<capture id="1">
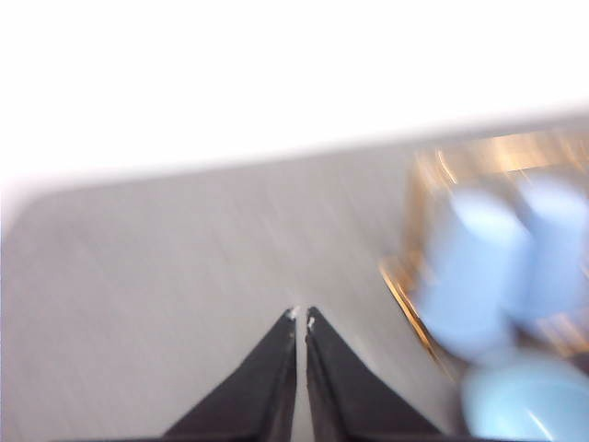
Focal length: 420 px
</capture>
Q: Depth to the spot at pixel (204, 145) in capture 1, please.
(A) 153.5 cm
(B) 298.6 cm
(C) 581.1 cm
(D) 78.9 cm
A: (D)
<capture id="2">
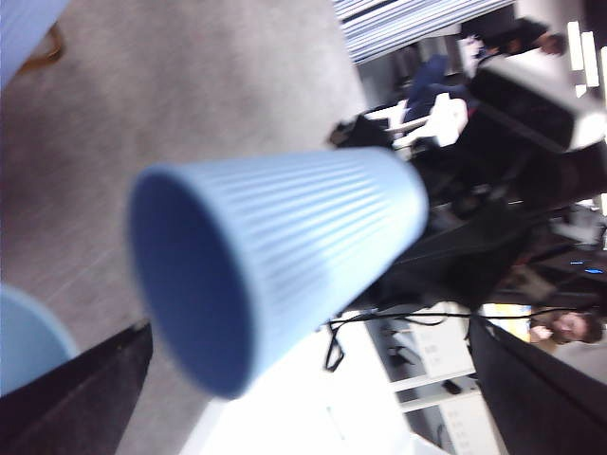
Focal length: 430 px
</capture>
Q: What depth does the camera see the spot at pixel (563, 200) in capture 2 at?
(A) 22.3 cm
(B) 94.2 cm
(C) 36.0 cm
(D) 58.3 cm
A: (A)
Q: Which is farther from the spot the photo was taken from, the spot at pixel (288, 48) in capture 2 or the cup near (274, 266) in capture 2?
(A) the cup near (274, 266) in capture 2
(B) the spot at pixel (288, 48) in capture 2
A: (B)
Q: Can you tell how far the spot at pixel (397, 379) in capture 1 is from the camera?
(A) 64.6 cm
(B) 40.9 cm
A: (B)
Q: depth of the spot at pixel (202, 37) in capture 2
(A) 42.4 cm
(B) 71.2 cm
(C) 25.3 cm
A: (A)
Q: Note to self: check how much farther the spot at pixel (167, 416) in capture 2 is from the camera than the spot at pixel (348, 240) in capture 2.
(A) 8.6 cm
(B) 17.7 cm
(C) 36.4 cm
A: (B)
